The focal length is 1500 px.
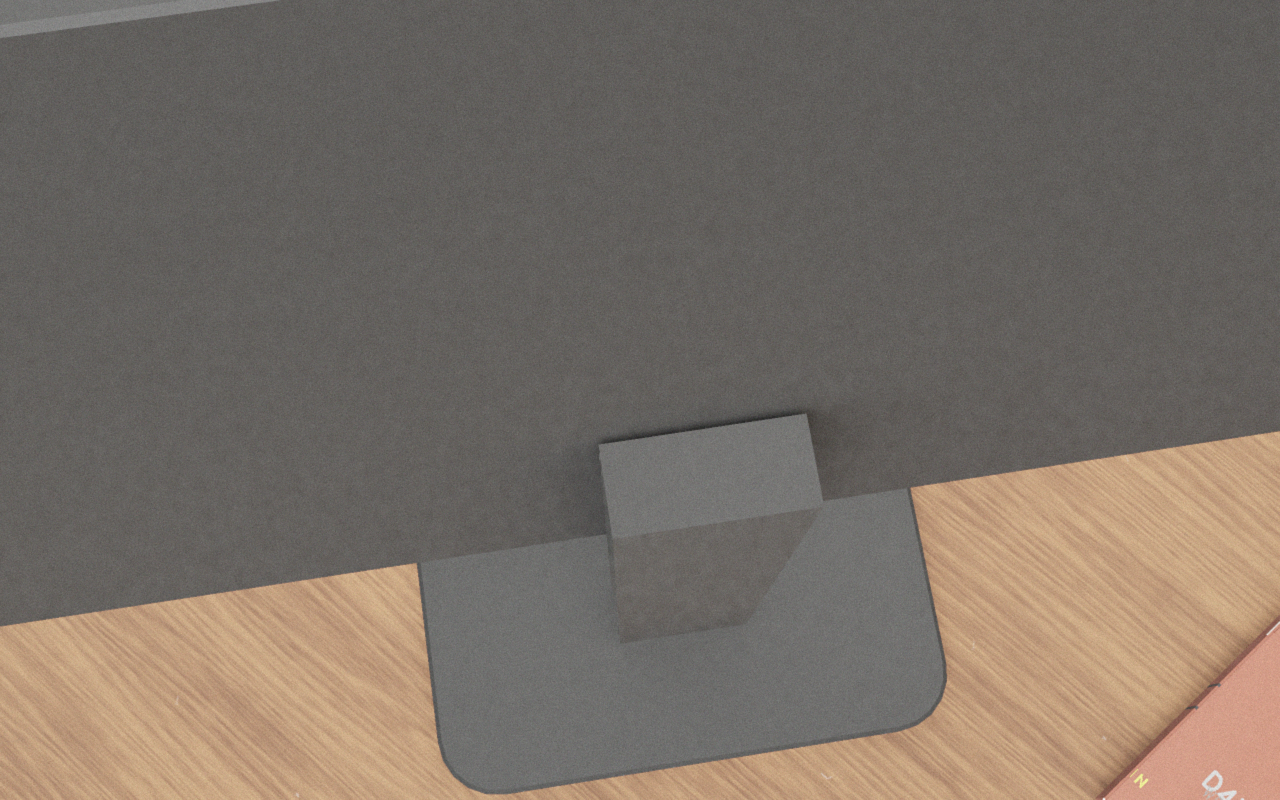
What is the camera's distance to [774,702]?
25.12 inches

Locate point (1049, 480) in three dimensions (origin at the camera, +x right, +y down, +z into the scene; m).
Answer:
(0.184, 0.036, 0.674)

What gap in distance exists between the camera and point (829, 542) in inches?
25.82

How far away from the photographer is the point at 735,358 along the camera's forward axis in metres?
0.336

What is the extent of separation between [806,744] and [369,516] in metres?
0.271

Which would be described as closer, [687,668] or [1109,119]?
[1109,119]

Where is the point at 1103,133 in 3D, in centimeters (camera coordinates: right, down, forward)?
(7.5, -4.3, 24.1)

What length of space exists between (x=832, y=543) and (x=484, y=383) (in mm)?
358

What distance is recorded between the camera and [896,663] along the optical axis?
64.3 centimetres

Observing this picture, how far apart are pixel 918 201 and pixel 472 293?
0.262 ft

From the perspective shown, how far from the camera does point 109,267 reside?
0.231m

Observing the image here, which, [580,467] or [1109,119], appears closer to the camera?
[1109,119]

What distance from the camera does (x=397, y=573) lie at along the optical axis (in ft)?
2.170

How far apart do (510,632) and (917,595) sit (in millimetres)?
177

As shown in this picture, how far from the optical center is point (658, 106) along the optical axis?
0.207 metres

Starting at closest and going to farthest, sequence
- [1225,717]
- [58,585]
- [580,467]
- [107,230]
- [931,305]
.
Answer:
[107,230] < [931,305] < [580,467] < [58,585] < [1225,717]

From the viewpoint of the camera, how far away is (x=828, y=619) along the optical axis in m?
0.647

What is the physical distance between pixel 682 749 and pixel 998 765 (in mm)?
136

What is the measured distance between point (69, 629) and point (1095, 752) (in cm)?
44.7

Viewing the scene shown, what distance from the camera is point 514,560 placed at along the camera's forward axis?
65.3 cm

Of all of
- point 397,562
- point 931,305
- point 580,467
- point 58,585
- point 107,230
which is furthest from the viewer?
point 397,562

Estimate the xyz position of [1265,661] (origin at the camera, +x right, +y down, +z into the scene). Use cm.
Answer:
(26.7, 11.2, 64.1)
